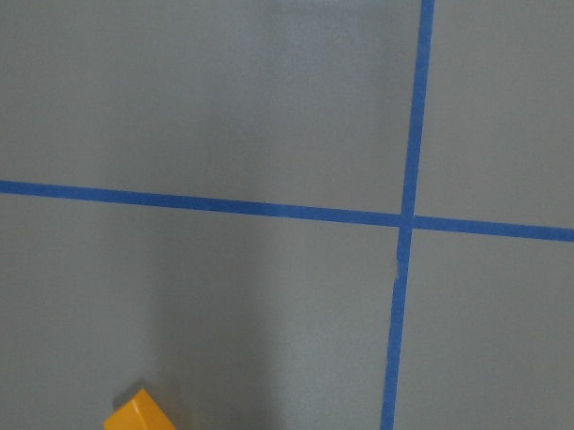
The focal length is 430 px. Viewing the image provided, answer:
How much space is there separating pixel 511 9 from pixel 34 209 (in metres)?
0.399

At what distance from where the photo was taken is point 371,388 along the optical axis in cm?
33.7

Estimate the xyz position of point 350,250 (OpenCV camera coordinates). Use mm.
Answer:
(49, 28, 335)

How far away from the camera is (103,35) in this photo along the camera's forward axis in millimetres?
336

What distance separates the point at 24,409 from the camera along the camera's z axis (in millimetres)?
344

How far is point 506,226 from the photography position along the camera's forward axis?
0.332m

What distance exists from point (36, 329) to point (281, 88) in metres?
0.270

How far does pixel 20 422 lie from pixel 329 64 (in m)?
0.373

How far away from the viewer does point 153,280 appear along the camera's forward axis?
1.114 ft

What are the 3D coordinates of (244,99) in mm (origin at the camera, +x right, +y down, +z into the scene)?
(-33, -89, 334)

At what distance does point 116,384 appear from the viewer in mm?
342

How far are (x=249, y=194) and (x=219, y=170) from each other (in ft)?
0.097

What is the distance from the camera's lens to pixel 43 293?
0.341 m

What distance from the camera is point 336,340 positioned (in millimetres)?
337

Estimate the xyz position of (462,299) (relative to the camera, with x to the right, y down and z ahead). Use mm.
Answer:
(135, 65, 334)

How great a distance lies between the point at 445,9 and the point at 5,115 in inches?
13.82

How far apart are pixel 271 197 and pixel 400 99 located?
0.124m

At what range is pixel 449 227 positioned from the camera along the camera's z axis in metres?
0.333
